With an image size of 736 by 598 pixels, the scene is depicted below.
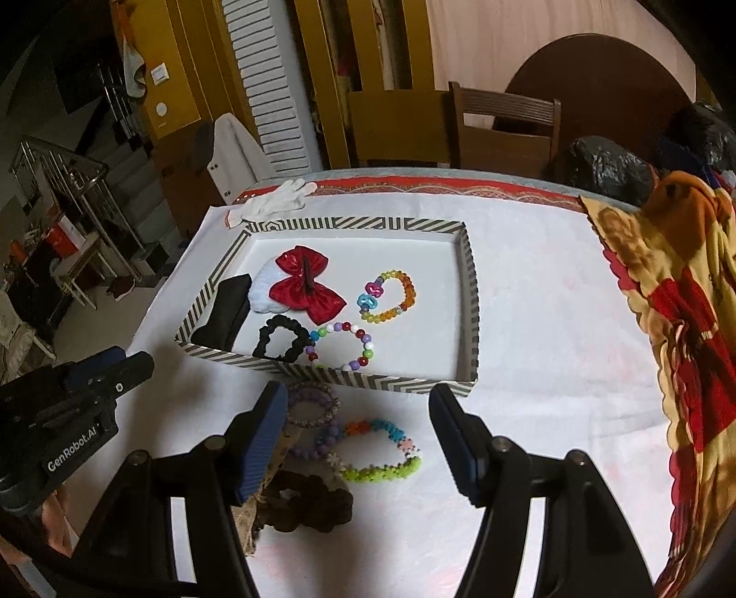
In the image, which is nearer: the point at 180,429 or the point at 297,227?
the point at 180,429

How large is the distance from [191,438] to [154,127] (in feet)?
4.29

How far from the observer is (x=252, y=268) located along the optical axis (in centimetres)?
39.4

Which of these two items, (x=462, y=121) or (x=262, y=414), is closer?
(x=262, y=414)

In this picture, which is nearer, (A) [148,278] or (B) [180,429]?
(B) [180,429]

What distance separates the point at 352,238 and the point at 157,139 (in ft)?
3.92

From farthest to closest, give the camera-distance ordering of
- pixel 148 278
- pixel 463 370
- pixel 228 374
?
pixel 148 278, pixel 228 374, pixel 463 370

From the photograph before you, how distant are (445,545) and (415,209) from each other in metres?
0.45

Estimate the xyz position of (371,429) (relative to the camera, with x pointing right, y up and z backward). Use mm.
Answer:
(14, -101, -234)

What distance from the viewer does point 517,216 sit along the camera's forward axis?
1.302 ft

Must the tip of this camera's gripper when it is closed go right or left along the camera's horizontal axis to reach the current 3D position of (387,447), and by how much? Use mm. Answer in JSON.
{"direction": "right", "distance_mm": 26}

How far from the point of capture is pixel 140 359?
140 millimetres

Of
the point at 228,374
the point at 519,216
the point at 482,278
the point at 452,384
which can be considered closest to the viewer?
the point at 452,384

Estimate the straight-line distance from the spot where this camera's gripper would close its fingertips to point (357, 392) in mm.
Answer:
133

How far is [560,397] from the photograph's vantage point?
8.54 inches

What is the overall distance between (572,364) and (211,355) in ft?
1.30

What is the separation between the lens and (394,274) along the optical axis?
1.110 feet

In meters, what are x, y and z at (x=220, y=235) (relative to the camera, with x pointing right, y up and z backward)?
(-0.260, 0.152, -0.481)

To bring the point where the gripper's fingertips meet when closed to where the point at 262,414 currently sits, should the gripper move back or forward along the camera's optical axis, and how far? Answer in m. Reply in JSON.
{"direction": "back", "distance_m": 0.040}

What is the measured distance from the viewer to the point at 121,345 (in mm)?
1407

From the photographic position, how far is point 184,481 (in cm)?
6.0

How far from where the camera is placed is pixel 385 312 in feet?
1.02

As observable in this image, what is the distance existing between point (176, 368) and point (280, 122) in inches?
39.76

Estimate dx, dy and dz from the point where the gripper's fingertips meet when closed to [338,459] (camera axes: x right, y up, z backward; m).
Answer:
(-0.016, -0.087, -0.090)

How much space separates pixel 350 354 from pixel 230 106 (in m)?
1.10

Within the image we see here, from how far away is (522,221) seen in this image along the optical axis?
1.275 feet

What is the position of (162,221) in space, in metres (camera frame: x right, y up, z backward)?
(-1.721, 0.827, -1.982)
